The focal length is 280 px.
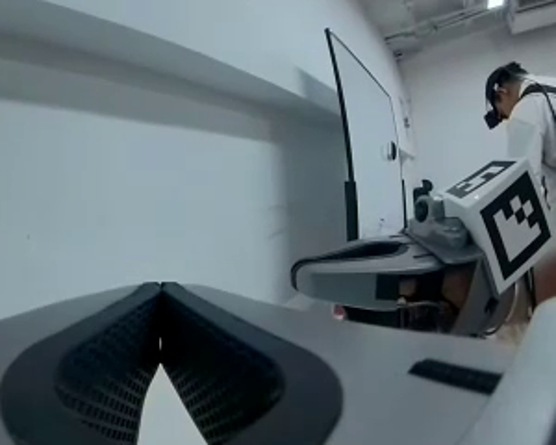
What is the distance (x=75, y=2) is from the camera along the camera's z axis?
0.31 metres

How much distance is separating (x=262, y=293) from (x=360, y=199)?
0.51m

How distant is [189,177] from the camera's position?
818 mm

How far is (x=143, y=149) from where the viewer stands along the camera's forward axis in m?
0.67

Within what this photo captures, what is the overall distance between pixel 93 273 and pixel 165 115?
485 millimetres

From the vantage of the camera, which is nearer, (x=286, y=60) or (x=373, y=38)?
(x=286, y=60)

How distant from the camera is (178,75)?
730 mm

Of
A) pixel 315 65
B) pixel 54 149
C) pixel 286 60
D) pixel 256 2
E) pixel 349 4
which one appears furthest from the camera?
pixel 349 4

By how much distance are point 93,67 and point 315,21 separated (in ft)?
4.54

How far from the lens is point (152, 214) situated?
2.310ft

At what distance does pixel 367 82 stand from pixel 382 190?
582 millimetres

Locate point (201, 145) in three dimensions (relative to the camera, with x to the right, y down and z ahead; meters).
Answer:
(-0.237, -0.243, 0.858)

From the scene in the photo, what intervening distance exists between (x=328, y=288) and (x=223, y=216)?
76.1cm

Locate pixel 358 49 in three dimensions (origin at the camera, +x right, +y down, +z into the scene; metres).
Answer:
(0.801, -1.411, 2.248)

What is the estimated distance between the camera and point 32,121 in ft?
1.31

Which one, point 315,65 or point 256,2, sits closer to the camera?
point 256,2

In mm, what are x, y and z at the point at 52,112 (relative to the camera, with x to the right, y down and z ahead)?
(-478, -224, 436)

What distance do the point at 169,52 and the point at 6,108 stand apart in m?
0.43

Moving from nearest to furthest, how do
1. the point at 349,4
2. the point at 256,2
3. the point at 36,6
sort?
the point at 36,6, the point at 256,2, the point at 349,4

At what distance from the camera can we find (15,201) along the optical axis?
0.39m

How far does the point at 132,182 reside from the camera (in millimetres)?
641

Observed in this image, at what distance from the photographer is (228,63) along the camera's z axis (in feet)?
2.36

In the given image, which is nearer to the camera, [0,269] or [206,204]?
[0,269]
